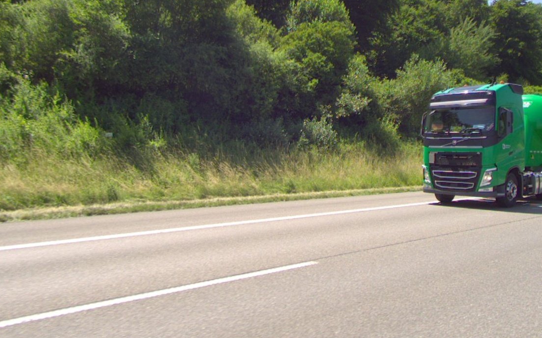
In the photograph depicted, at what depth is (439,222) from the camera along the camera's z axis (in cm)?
1119

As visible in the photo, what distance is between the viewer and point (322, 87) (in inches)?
1155

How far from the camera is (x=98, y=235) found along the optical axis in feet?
29.4

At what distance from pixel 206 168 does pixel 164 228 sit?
978cm

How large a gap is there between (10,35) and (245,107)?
1104 cm

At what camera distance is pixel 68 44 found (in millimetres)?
20677

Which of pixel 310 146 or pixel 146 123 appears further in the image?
pixel 310 146

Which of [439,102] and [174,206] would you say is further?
[439,102]

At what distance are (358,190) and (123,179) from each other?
909cm

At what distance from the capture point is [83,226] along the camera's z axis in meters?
10.1

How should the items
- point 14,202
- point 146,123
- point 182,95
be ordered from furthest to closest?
point 182,95
point 146,123
point 14,202

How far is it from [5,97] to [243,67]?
10807 mm

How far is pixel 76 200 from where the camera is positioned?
46.3 feet

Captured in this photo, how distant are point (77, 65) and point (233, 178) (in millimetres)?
8878

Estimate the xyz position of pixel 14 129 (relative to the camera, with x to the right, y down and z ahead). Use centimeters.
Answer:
(-862, -127, 1617)

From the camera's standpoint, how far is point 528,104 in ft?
50.7

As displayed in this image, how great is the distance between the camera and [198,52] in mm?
22994

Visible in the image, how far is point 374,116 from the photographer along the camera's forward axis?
1182 inches

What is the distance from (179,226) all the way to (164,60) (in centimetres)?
1346

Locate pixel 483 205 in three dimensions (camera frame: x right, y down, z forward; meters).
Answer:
(6.49, 1.05, 15.03)

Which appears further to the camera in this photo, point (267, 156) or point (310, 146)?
point (310, 146)

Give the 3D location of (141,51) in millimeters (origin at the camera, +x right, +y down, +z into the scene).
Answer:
(-5755, -5057, 21347)

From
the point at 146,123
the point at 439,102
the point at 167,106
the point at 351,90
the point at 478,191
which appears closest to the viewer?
the point at 478,191
